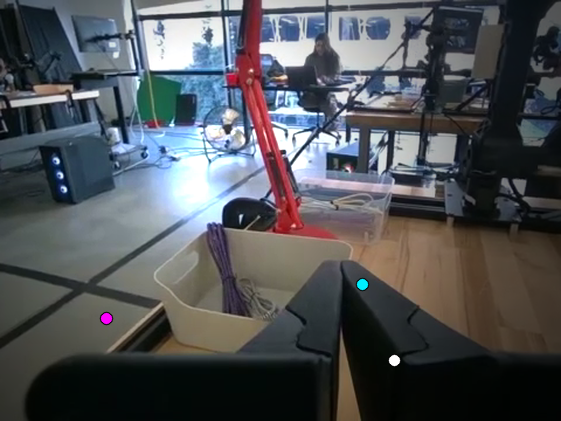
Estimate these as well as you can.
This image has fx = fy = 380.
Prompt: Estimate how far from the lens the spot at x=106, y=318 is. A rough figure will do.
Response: 1.8 meters

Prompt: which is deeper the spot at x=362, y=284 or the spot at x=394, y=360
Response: the spot at x=362, y=284

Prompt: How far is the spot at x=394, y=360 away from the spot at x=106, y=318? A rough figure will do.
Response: 2.0 meters

